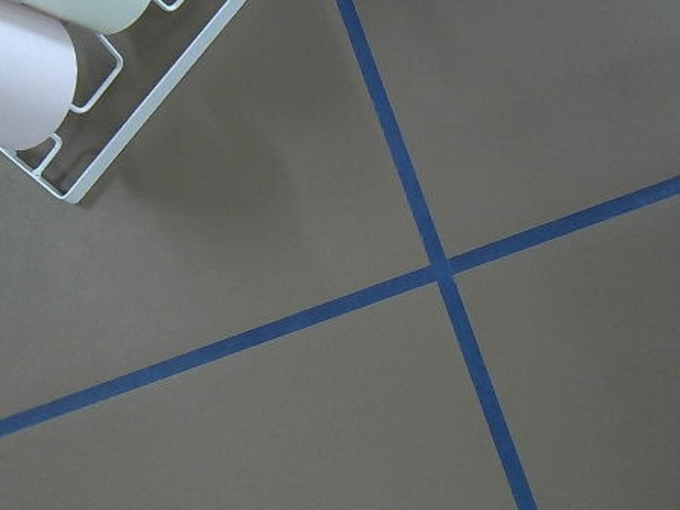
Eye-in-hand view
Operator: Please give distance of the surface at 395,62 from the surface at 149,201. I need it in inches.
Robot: 7.0 in
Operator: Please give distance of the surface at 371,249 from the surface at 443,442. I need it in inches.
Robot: 4.7 in
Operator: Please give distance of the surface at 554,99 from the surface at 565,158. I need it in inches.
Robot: 1.5 in
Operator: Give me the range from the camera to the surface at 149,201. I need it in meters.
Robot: Maybe 0.455 m.
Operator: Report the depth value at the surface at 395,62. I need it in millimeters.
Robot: About 438 mm.
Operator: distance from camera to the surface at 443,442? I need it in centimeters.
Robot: It's 39.5 cm away.
